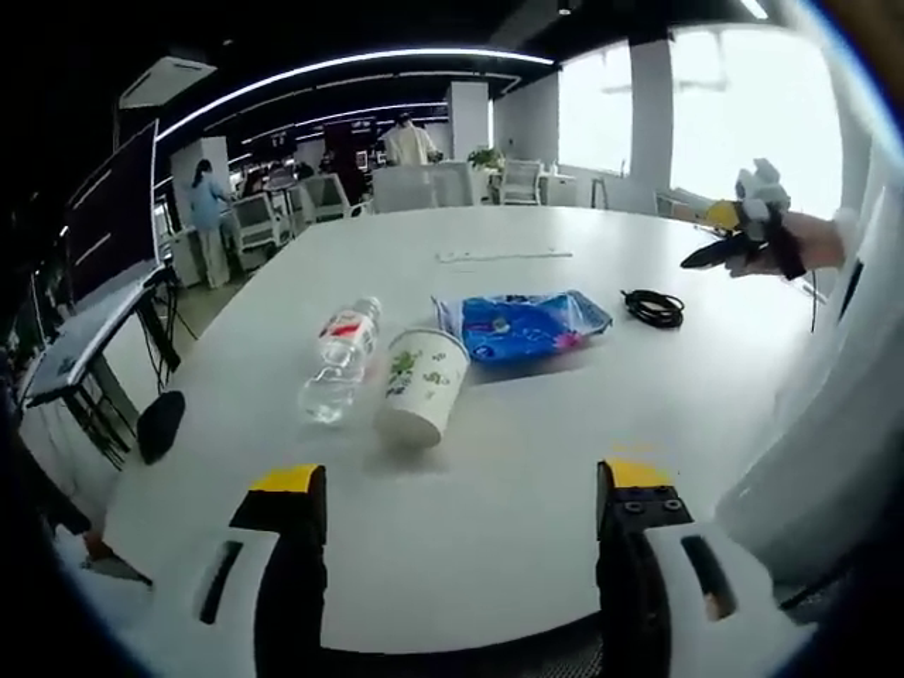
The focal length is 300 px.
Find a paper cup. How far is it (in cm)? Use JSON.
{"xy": [420, 383], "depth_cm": 21.2}
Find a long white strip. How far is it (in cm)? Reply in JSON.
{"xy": [500, 256], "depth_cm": 58.8}
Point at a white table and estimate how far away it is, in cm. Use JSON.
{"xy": [495, 468], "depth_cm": 21.3}
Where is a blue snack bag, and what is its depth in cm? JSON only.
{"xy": [527, 324], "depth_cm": 32.1}
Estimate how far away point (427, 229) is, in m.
0.798
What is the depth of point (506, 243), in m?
0.672
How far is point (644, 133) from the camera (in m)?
2.110
